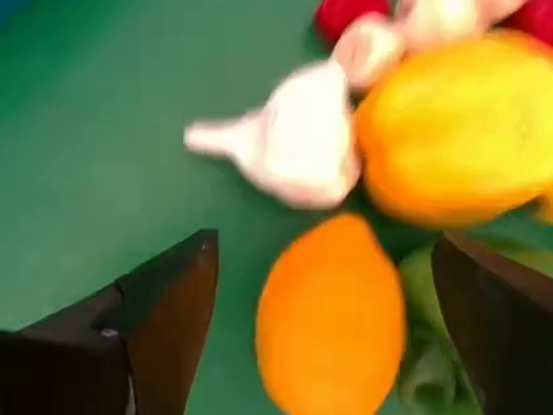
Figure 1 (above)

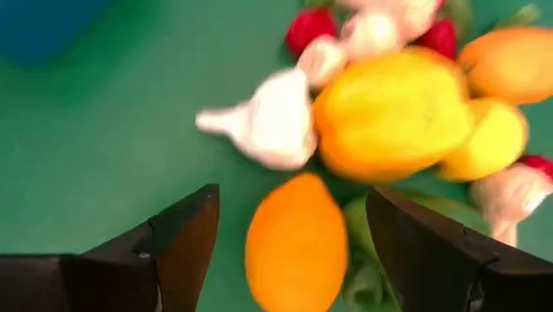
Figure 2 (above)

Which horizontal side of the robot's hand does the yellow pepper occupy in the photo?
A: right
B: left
A

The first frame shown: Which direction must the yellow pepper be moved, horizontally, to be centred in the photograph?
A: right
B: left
B

